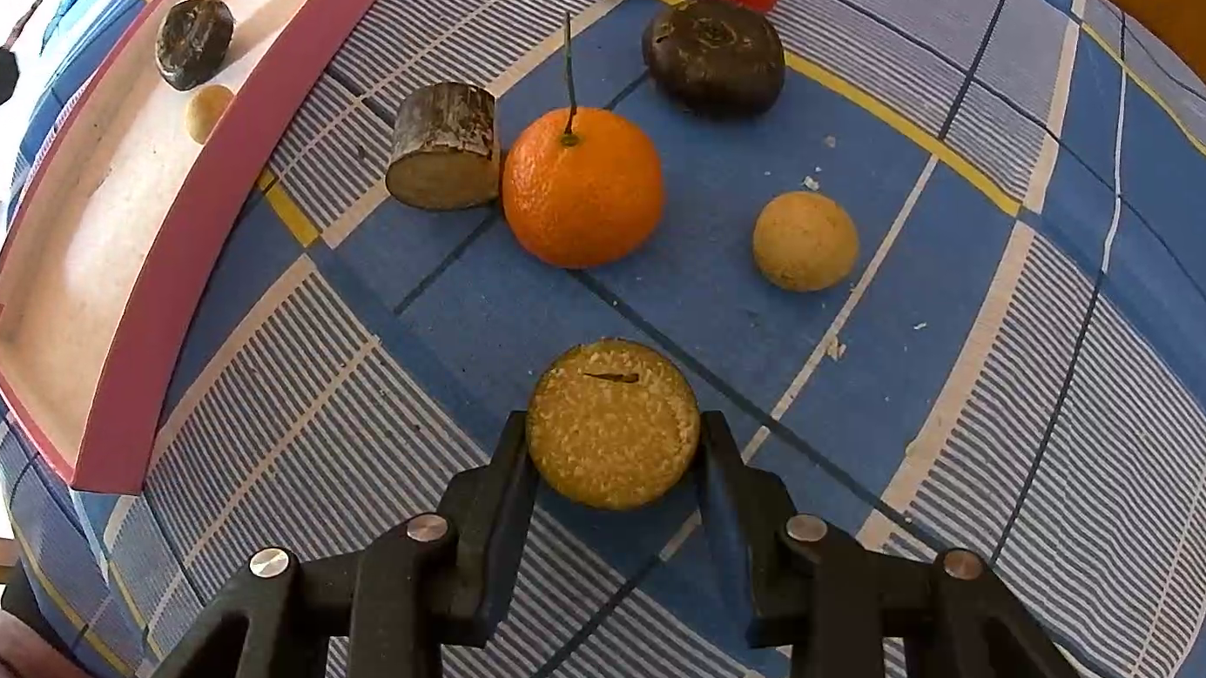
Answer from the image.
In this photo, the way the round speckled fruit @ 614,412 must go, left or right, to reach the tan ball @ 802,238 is right.
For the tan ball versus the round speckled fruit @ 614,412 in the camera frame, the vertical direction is up.
